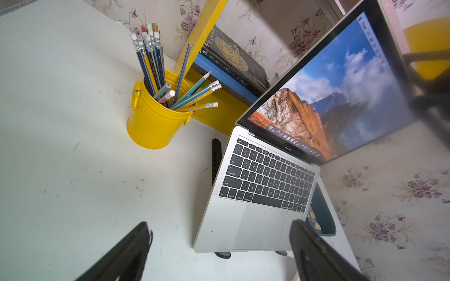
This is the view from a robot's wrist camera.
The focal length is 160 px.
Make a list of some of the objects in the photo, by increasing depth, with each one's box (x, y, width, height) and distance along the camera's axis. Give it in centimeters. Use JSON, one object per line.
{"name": "pencil", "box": [154, 82, 17, 18], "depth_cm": 18.8}
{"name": "pencil", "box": [158, 90, 17, 14], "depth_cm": 19.1}
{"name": "pencil", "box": [131, 33, 24, 63], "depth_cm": 21.6}
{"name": "silver laptop", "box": [194, 0, 219, 252], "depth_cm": 25.7}
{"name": "yellow metal bucket", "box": [127, 70, 66, 79], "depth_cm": 27.0}
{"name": "pencil", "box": [174, 70, 38, 34], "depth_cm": 28.9}
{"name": "book", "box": [191, 53, 67, 53], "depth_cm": 33.1}
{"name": "book", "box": [200, 26, 70, 71], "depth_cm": 36.7}

